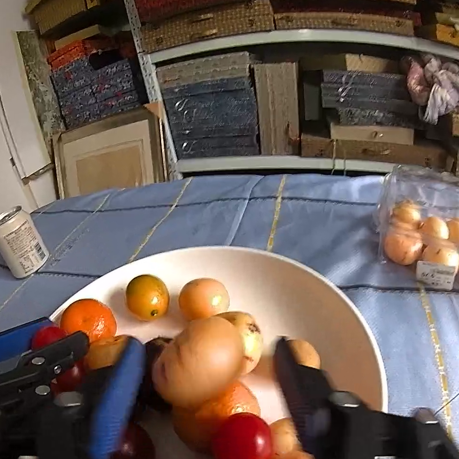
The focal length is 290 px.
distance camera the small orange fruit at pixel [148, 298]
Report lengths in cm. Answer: The depth is 22.5 cm.
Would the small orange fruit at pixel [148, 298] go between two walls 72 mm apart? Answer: Yes
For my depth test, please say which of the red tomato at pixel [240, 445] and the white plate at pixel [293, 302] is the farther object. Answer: Looks like the white plate.
